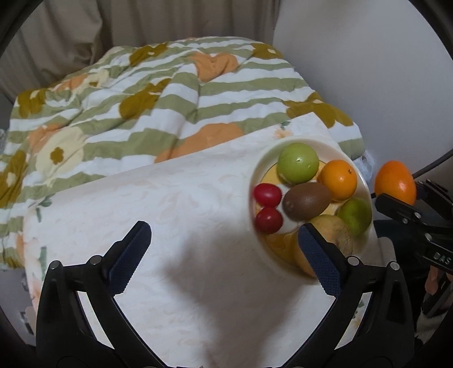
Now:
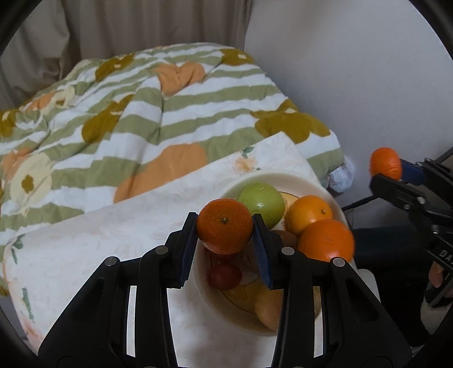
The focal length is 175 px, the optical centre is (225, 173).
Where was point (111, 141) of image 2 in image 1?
[152, 116]
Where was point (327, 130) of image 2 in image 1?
[350, 121]
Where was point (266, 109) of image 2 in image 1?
[295, 100]
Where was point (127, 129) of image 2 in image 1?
[168, 106]
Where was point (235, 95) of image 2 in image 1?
[267, 85]
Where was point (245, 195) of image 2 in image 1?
[287, 150]
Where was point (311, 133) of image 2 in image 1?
[336, 121]
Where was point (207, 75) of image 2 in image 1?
[240, 66]
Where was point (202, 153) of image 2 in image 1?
[238, 132]
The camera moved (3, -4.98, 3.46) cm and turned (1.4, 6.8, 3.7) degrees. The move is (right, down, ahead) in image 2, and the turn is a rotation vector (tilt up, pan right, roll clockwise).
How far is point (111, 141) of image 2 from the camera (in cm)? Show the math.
Same point in image 1: (152, 116)
Lens distortion: too large to triangulate
Depth by eye ≈ 36.0 cm
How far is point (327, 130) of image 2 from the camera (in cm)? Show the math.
Same point in image 1: (350, 121)
Lens distortion: too large to triangulate
Depth by eye ≈ 43.0 cm
